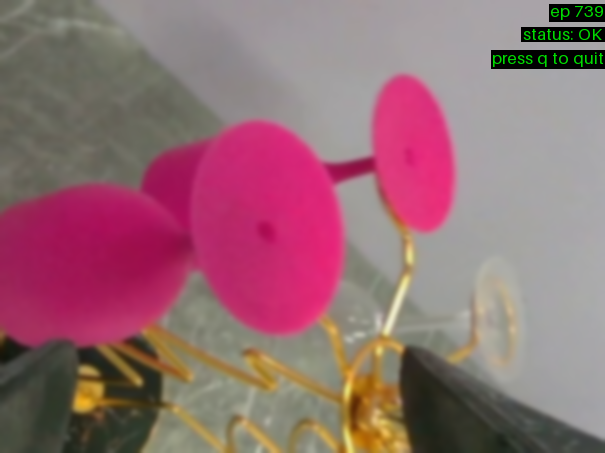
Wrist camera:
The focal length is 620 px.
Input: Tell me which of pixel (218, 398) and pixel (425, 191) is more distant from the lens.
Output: Pixel (218, 398).
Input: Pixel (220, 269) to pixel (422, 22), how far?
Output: About 34.4 centimetres.
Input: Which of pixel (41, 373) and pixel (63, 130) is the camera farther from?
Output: Pixel (63, 130).
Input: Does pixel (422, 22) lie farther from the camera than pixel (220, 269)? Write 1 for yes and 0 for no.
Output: 1
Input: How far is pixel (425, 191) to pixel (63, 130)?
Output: About 31.9 centimetres.
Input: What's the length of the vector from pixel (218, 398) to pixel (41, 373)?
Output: About 47.0 centimetres.
